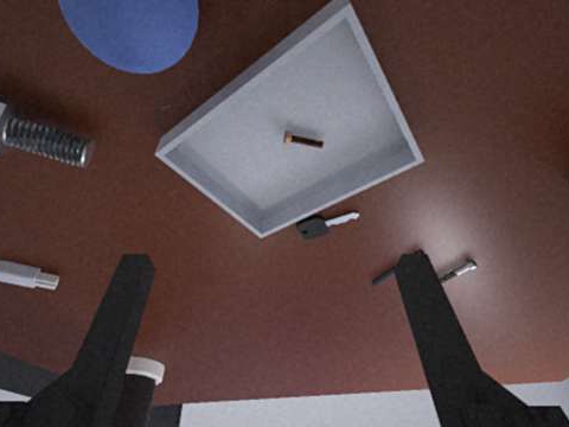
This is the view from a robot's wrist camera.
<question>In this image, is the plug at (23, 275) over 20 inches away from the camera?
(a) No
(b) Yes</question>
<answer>(a) No</answer>
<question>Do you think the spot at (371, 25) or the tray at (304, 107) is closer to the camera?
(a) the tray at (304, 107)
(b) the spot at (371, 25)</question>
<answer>(b) the spot at (371, 25)</answer>
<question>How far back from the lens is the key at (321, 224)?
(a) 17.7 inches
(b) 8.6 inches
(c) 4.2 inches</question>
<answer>(b) 8.6 inches</answer>
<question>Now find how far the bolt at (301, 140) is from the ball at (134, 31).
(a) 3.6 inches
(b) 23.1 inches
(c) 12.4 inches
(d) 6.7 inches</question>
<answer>(a) 3.6 inches</answer>
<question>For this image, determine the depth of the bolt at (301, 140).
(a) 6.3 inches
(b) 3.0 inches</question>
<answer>(a) 6.3 inches</answer>
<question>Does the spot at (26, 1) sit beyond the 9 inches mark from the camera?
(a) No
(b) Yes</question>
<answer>(a) No</answer>
